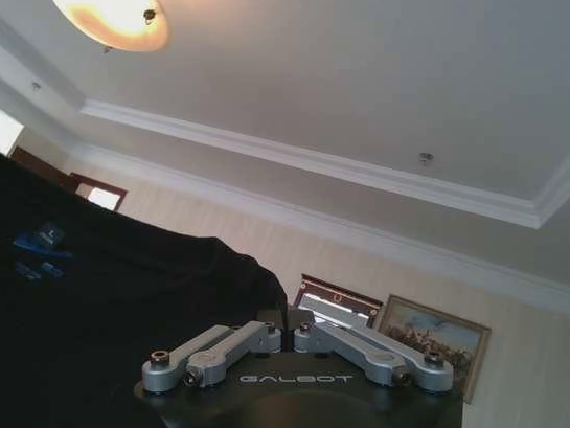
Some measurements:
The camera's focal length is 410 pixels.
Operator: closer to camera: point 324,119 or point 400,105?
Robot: point 400,105
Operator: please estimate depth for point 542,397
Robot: 304 cm
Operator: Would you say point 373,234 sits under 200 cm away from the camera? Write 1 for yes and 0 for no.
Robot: 0
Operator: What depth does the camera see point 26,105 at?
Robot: 426 cm
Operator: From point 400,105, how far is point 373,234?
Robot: 182 cm
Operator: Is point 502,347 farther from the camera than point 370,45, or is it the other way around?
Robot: point 502,347
